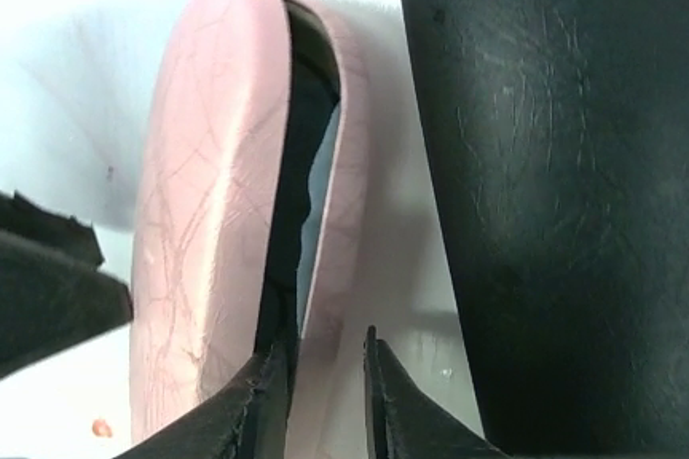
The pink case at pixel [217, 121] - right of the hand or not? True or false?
False
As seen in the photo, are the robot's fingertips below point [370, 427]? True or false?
False
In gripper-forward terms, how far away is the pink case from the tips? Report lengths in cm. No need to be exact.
Roughly 2 cm
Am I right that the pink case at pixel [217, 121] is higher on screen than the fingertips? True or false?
True
